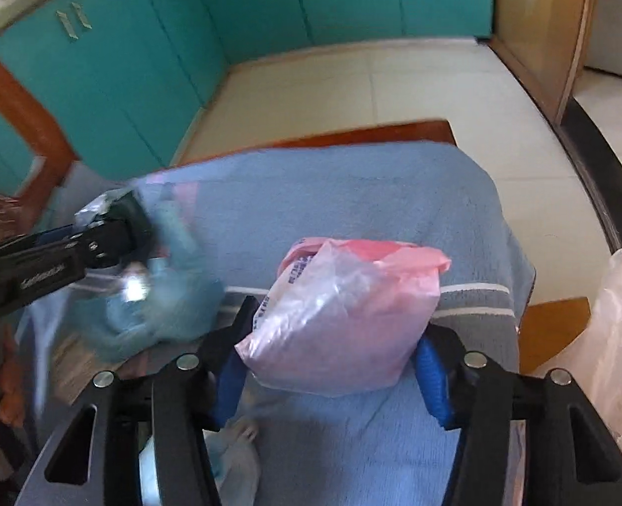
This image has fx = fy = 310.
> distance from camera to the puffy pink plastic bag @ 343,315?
Looks like 8.6 centimetres.
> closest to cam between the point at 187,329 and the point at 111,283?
The nearer one is the point at 187,329.
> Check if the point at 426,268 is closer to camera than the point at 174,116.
yes
